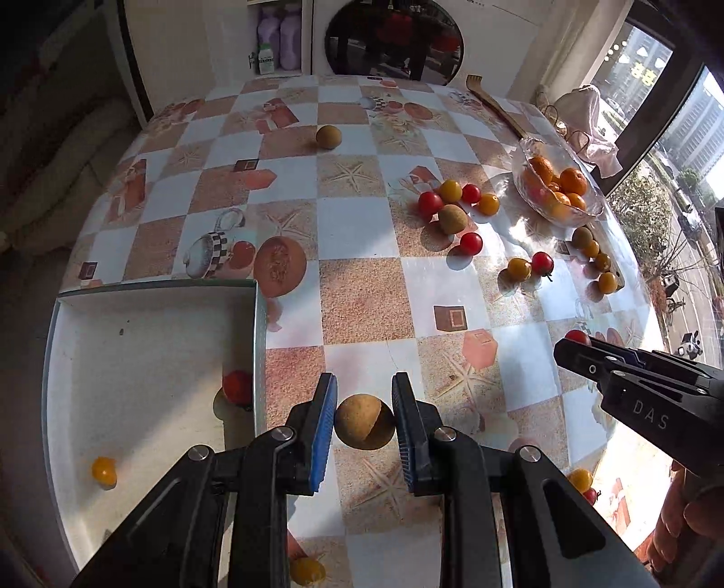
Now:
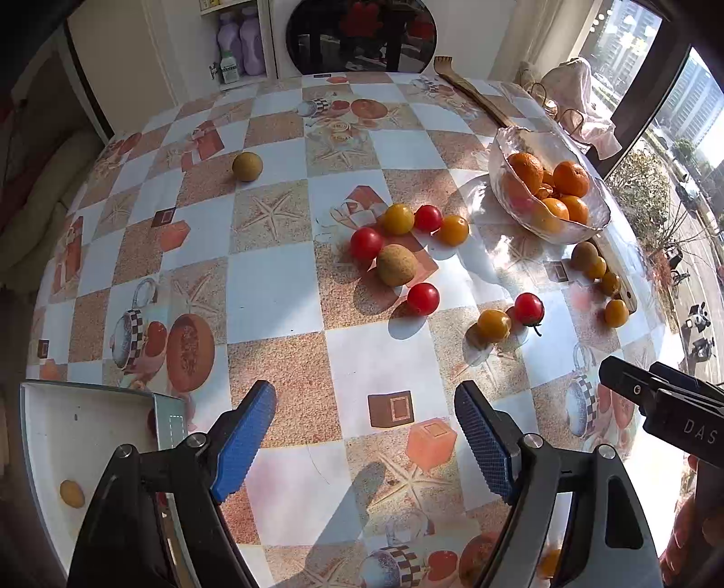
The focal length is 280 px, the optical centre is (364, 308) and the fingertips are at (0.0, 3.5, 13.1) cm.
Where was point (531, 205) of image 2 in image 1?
[544, 194]
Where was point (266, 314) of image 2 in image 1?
[352, 241]
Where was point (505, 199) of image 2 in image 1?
[524, 190]
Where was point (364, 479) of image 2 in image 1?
[432, 372]
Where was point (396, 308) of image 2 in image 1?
[451, 249]
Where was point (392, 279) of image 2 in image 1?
[450, 228]
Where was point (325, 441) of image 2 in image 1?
[401, 338]
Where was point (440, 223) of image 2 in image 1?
[480, 198]
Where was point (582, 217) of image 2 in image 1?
[581, 207]
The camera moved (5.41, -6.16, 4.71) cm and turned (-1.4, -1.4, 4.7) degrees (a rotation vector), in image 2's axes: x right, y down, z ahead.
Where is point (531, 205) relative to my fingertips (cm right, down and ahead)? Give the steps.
In image 1: (544, 194)
Lens distortion: too large to triangulate
Depth by eye ≈ 16.9 cm
Right of the camera ≈ 12.3 cm
Down from the camera ≈ -7.6 cm
Offset = (right, down, depth) - fingertips = (12.3, -7.6, 16.9) - (0.0, 3.5, 13.1) = (12.3, -11.1, 3.8) cm
Would closing now pinch that exact spot? no
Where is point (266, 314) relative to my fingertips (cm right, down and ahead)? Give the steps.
In image 1: (352, 241)
Lens distortion: small
Corrected for the turn = (352, 241) rotated by (1.4, 1.4, -4.7) degrees = (353, 235)
Disparity in x = 353 - 266 = 87 px
Pixels from centre = 353 - 364 = -11 px
Depth = (focal length * move right - pixels from centre * move ahead) / disparity = (280 * 5.41 - (-11) * 4.71) / 87 = (1514.8 - (-51.81)) / 87 = 1566.61 / 87 = 18.0 cm
Right of the camera ≈ -6.6 cm
Down from the camera ≈ 0.4 cm
Offset = (right, down, depth) - fingertips = (-6.6, 0.4, 18.0) - (0.0, 3.5, 13.1) = (-6.6, -3.1, 4.9) cm
Would closing now pinch that exact spot? no
